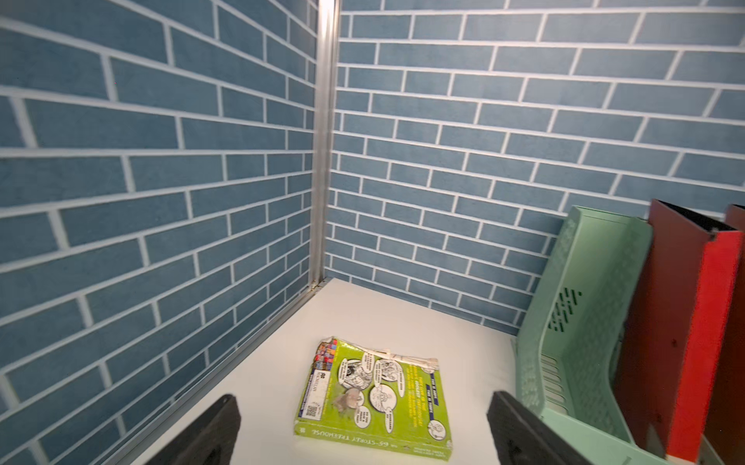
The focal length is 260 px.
The TCP must translate sideways to align with the green book at (375, 394), by 1.5 cm right.
Judging by eye, the green book at (375, 394) is 35.6 cm from the camera.
